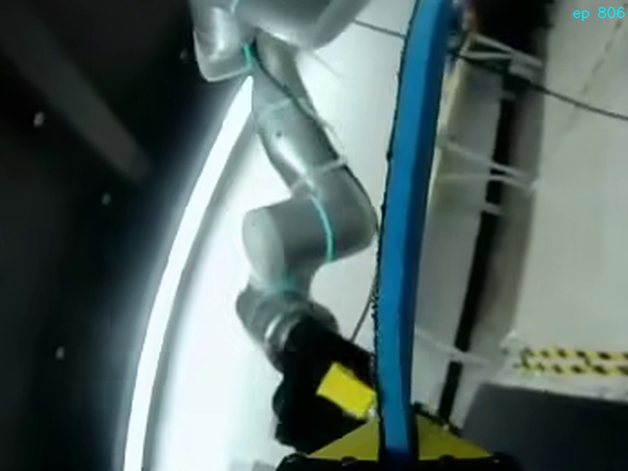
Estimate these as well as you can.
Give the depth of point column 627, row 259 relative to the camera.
123 cm
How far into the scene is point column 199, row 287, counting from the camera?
322 cm
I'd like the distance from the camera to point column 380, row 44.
378 cm
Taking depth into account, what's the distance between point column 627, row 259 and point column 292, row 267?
154 cm
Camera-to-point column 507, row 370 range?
207 cm
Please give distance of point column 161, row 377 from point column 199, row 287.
88 cm
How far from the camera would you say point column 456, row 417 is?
265 cm
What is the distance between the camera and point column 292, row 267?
49 cm
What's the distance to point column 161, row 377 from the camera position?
305 cm
